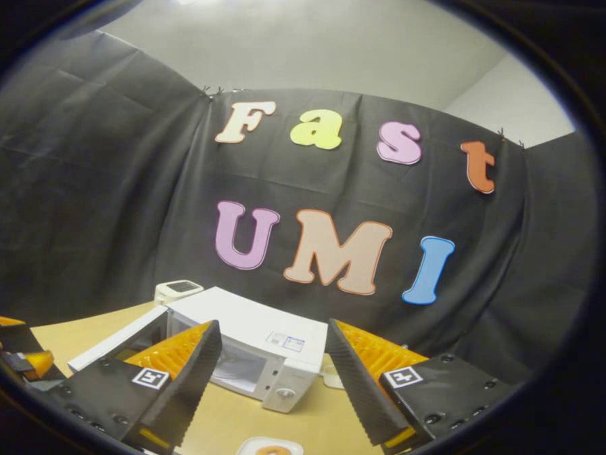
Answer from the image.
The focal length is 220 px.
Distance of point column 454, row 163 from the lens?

0.744 meters

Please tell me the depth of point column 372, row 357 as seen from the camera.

0.093 meters

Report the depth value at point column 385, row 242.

0.791 meters

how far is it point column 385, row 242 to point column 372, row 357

0.751 meters

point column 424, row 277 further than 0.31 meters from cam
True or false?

true

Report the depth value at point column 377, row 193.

0.811 meters

